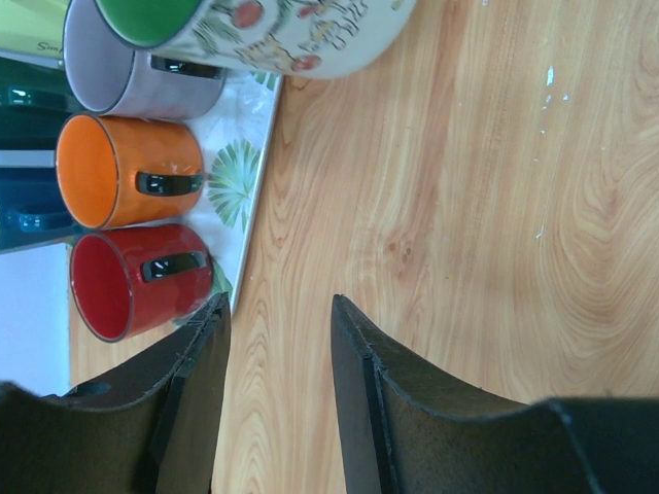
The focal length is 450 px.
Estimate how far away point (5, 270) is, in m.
0.533
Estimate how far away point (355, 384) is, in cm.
9.7
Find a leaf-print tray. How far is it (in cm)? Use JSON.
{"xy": [232, 131], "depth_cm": 35.1}
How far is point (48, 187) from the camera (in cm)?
40.6
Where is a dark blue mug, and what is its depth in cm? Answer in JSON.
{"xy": [16, 213], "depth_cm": 38.2}
